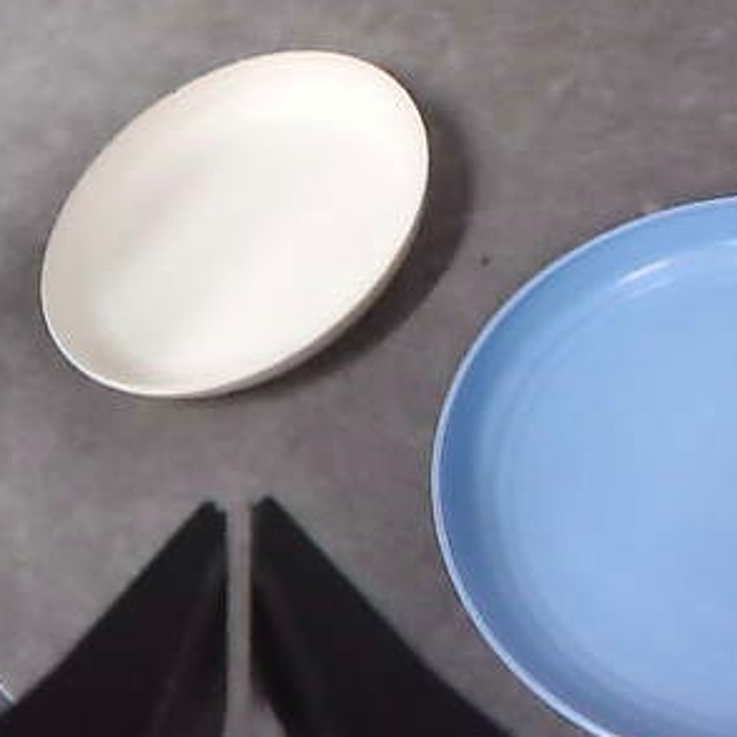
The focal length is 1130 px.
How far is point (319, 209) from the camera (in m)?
0.52
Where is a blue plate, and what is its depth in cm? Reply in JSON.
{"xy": [723, 485], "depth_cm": 36.9}
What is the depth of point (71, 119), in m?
0.67
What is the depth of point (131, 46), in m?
0.68
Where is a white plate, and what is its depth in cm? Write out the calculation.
Position in the image: (244, 219)
Edge pixels: (88, 373), (386, 75)
Span in the image = √((386 - 88)² + (373 - 75)²) = 421 px
True span ≈ 19.4 cm
Depth = focal length × true span / span in the image = 1130 × 19.4 / 421 = 52.1 cm
